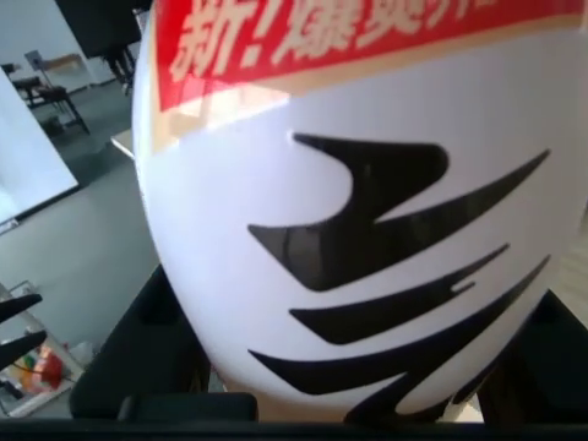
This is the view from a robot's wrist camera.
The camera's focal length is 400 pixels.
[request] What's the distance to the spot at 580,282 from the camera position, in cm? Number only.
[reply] 25.9
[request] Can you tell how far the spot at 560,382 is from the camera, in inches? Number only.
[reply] 2.6
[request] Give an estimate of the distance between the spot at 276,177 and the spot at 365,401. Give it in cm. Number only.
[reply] 4.4
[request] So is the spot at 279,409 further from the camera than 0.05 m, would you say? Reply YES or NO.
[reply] YES
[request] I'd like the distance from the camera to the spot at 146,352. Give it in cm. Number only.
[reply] 7.4
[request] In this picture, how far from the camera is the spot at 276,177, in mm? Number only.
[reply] 52
